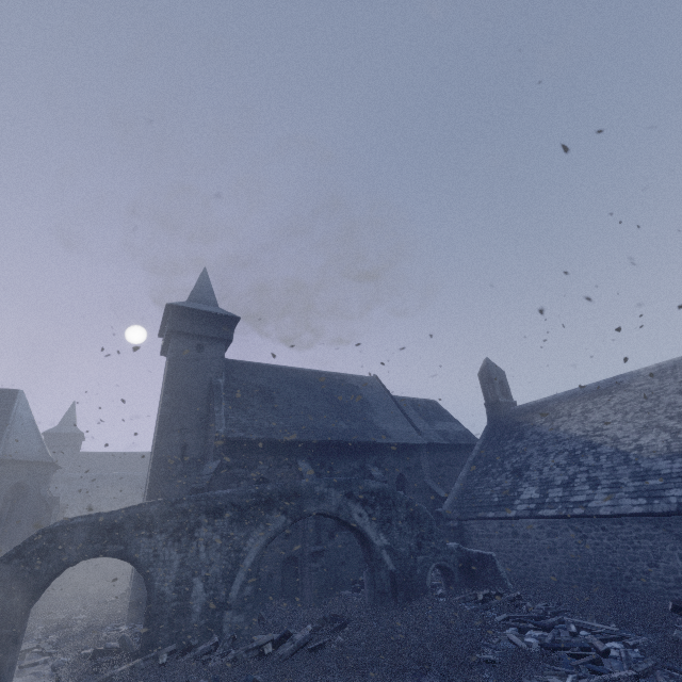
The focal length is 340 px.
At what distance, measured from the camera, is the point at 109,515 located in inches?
413

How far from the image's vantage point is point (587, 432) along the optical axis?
16734 millimetres

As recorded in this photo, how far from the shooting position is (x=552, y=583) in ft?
45.1

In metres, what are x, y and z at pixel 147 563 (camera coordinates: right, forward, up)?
(-5.86, 10.34, -6.73)

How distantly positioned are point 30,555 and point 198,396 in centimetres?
1026

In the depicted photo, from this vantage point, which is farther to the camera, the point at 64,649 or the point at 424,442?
the point at 424,442

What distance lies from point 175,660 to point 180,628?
0.69 metres

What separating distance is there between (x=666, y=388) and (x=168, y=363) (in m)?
24.9

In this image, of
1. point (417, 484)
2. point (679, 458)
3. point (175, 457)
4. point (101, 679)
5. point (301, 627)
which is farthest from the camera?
point (417, 484)

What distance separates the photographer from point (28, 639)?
13.6 metres

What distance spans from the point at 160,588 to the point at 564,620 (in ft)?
40.4

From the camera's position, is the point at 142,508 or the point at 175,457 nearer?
the point at 142,508

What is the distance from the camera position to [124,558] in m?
10.2

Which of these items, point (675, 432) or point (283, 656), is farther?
point (675, 432)

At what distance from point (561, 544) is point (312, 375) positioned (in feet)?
54.8

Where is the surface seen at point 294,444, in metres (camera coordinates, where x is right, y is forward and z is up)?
(-2.48, 18.25, -5.56)

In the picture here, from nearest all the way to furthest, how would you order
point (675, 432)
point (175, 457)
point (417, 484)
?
point (675, 432)
point (175, 457)
point (417, 484)

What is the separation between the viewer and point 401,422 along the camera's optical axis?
23.7 m

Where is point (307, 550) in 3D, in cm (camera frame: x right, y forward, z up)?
(-151, 1538, -945)

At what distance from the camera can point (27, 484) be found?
19312mm

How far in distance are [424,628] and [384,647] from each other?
2180 mm

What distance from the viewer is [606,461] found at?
14547mm

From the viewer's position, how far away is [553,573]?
46.2 ft
